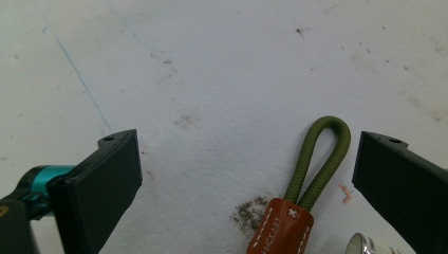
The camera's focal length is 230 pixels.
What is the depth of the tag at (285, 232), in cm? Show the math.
Actual size ≈ 2.3 cm
Edge pixels: (260, 224), (307, 240)
Size in the image = √((307 - 260)² + (240 - 224)²) = 50 px
Distance from the camera = focal length · actual size / size in the image = 230 · 2.3 / 50 = 10.6 cm
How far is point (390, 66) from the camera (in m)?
0.179
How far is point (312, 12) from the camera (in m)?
0.210
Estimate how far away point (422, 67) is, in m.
0.179
